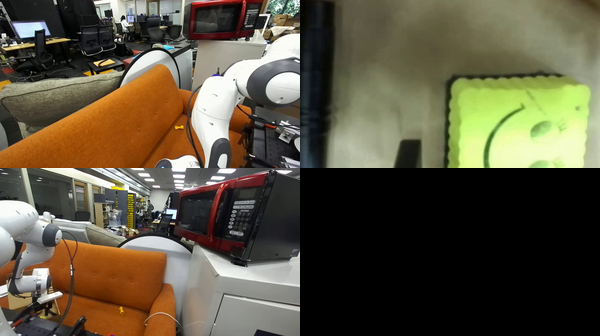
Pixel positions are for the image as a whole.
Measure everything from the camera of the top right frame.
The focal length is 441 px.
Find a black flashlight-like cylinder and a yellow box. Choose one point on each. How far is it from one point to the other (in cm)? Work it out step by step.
Black flashlight-like cylinder: pixel (308, 94), depth: about 15.4 cm
Yellow box: pixel (522, 148), depth: about 16.2 cm
Gap across the image: about 7.8 cm
Depth gap = 16.2 - 15.4 = 0.8 cm
Total distance = sqrt(gap across the image^2 + depth gap^2) = sqrt(7.8^2 + 0.8^2) = 7.8 cm
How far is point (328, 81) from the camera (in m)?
0.16
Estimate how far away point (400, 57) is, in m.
0.17
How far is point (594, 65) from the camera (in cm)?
19.1
